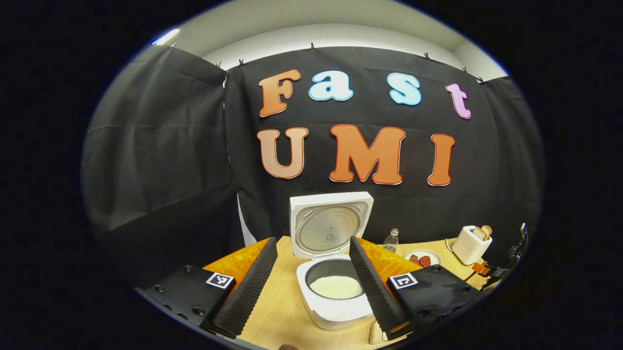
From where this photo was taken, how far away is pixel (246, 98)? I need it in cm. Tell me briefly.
The camera is separated from pixel (246, 98) by 85.3 cm.
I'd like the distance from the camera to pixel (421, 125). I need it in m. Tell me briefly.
The camera is separated from pixel (421, 125) by 0.594 m.
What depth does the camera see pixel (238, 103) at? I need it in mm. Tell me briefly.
The z-distance from the camera to pixel (238, 103) is 864 mm.
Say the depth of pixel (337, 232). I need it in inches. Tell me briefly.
Seen from the camera, pixel (337, 232) lies at a depth of 17.0 in.
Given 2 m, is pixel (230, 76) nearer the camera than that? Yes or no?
yes
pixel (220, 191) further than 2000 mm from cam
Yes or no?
no
